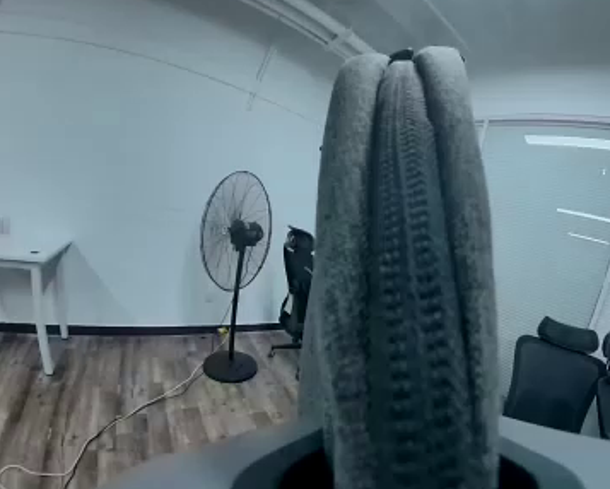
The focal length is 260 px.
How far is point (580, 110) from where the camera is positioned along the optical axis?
957 millimetres

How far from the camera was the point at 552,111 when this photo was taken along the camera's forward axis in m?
1.122

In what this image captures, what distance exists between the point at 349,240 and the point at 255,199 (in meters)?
1.720

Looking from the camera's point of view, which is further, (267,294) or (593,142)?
(267,294)

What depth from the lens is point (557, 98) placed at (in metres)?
1.094

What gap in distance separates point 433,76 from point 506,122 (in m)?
2.069

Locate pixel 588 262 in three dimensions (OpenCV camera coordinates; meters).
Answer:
(1.477, 0.034, 0.833)

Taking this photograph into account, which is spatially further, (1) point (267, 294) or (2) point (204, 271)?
(1) point (267, 294)

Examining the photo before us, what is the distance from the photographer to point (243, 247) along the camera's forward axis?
1743mm

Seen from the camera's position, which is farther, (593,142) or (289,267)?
(289,267)

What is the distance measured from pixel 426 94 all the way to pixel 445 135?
0.020 metres

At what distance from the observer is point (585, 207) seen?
2.932 ft

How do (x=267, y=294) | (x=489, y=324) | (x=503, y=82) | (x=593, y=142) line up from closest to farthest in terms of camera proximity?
1. (x=489, y=324)
2. (x=593, y=142)
3. (x=503, y=82)
4. (x=267, y=294)

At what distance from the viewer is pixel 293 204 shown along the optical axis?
244.2 centimetres

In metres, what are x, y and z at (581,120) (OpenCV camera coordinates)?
(1.575, -0.879, 0.938)

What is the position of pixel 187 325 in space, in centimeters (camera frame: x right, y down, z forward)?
(-104.5, 66.0, 221.5)

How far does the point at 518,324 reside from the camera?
111.7cm

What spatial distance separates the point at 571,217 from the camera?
958 millimetres

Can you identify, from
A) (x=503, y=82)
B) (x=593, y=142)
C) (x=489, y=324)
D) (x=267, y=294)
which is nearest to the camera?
(x=489, y=324)

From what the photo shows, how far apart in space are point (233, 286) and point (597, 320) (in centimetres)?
223.2

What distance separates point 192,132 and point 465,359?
2.291 metres

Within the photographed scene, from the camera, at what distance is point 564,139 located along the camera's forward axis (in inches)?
41.04

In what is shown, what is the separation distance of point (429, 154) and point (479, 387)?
0.066 metres
